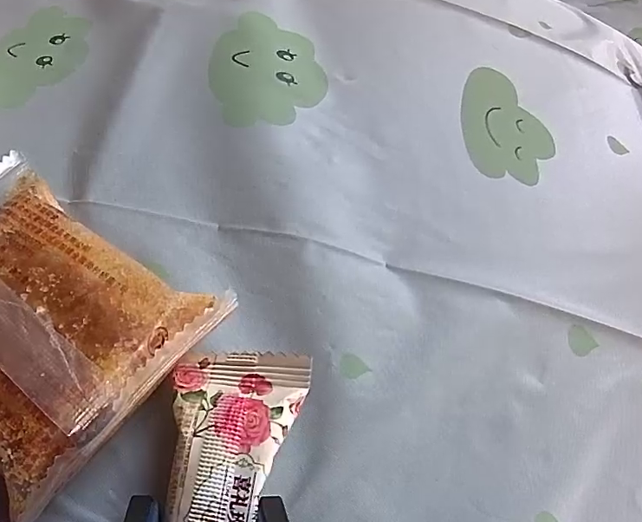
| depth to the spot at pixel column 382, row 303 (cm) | 15.1 |
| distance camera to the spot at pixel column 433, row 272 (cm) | 16.1 |
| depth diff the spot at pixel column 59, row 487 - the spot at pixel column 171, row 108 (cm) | -7.8 |
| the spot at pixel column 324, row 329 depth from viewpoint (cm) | 14.3 |
